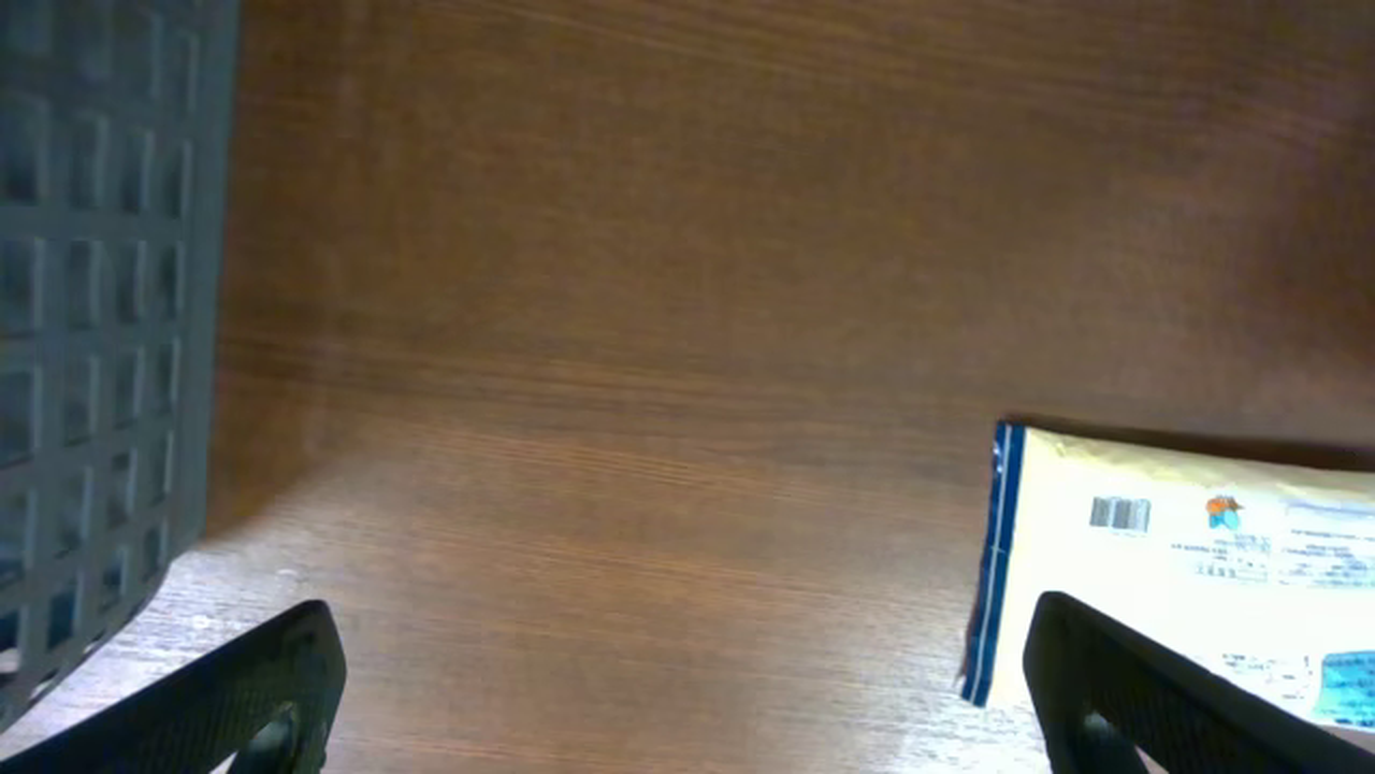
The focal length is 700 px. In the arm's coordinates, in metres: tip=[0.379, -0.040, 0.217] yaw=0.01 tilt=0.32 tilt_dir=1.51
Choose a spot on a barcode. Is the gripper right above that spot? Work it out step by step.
Barcode: at (1120, 514)
Where the gripper would land: (675, 395)
Offset right in the image ≈ 0.200 m
Offset up in the image ≈ -0.051 m
Image right, in the arm's axes = (cos(yaw), sin(yaw)) = (cos(0.01), sin(0.01)) = (1.000, 0.010)
Image up, in the arm's axes = (-sin(yaw), cos(yaw)) = (-0.010, 1.000)
Move = offset right × image right + offset up × image up = 0.200 × (1.000, 0.010) + (-0.051) × (-0.010, 1.000) = (0.201, -0.049) m
New position = tip + move = (0.379, -0.040) + (0.201, -0.049) = (0.580, -0.089) m
Distance to move = √(0.201² + (-0.049)²) = 0.207 m
Lined up (within 0.02 m)? 0.207 ≥ 0.02, so no
